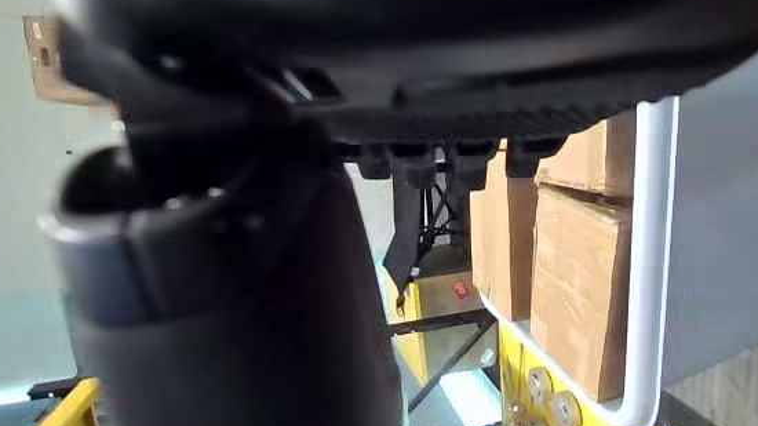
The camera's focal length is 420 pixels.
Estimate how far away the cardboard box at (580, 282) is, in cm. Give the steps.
Real size ≈ 20.7 cm
Edge pixels: (576, 382), (584, 198)
Size in pixels = √((584 - 576)² + (382 - 198)²) = 184 px
Depth = focal length · real size / size in pixels = 420 · 20.7 / 184 = 47.2 cm
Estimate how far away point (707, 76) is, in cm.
6.2
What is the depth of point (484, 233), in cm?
63.5
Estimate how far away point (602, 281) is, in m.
0.407
